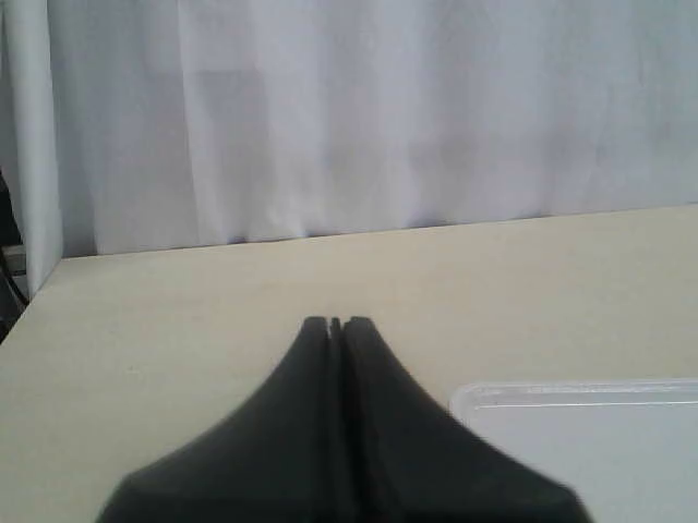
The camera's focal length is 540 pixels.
Is the tray at [589, 436] farther from the camera than pixel [372, 288], or is it the other way around? Tell me briefly.
Answer:
Comparing pixel [372, 288] and the tray at [589, 436], the more distant object is pixel [372, 288].
